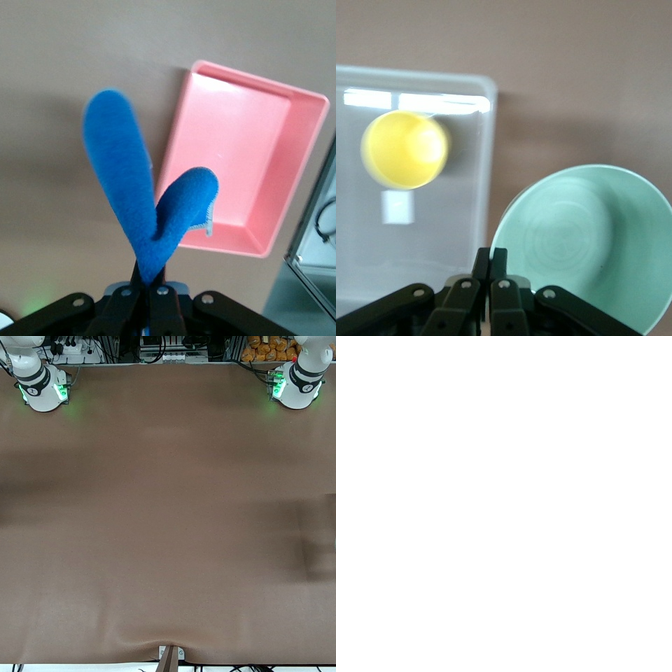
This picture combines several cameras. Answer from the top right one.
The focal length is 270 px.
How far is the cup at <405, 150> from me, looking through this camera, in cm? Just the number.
33.6
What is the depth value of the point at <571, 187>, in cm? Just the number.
20.8
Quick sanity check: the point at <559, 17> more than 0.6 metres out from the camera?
No
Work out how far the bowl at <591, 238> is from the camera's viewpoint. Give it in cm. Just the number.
21.6
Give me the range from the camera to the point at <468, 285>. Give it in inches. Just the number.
4.6
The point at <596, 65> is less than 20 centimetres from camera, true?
No
